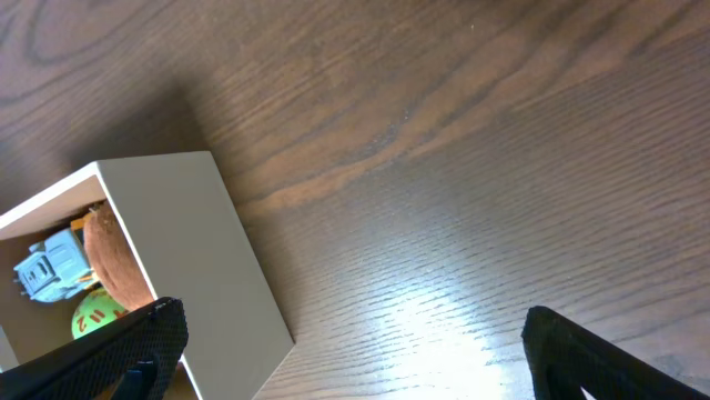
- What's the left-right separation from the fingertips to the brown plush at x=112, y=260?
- left: 0.159 meters
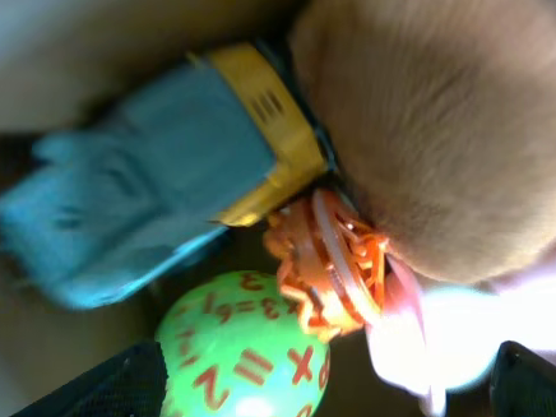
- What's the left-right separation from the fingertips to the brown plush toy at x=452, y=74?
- right: 0.031 meters
